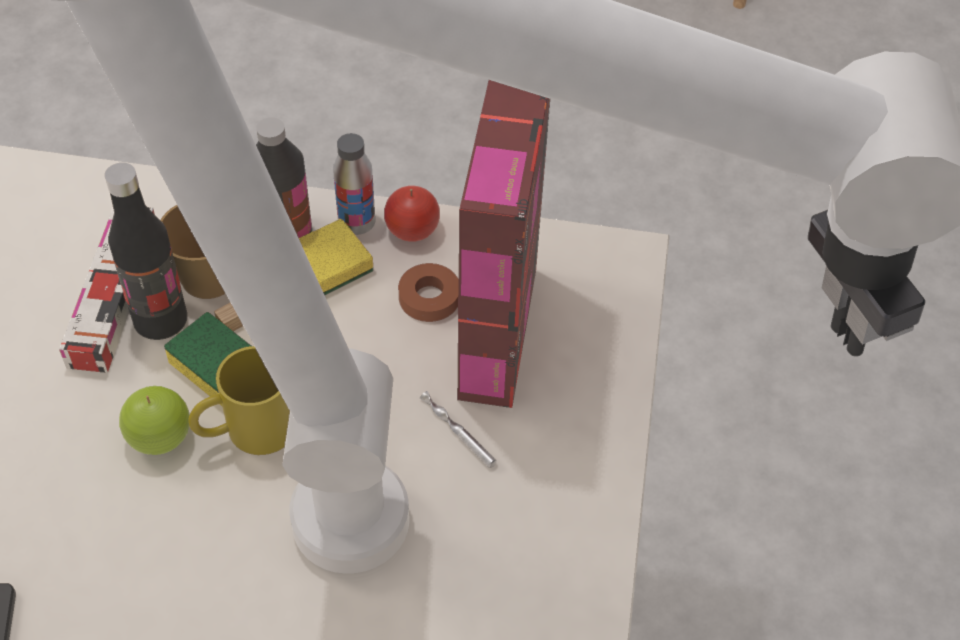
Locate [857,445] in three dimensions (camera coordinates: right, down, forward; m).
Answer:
(0.637, 0.212, 2.267)

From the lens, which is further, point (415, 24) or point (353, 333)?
point (353, 333)

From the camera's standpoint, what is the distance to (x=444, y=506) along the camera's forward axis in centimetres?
135.3

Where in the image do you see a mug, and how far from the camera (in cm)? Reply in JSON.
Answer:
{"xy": [246, 419], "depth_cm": 133.2}

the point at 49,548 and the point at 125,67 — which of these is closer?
the point at 125,67

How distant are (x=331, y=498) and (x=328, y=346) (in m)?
0.22

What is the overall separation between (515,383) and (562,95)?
0.63 meters

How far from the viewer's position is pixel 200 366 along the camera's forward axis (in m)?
1.41

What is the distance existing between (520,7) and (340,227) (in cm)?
77.6

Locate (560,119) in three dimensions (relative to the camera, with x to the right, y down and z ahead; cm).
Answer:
(16.3, -40.7, 272.9)

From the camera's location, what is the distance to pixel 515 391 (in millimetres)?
1439

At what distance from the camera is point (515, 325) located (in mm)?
1311

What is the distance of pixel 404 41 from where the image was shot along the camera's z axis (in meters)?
0.80

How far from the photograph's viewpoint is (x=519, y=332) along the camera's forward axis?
1355mm

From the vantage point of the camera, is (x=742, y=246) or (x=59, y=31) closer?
(x=742, y=246)

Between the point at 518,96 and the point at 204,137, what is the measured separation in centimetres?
46.4

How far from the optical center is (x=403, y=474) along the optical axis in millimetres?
1374

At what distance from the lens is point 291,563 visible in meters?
1.31
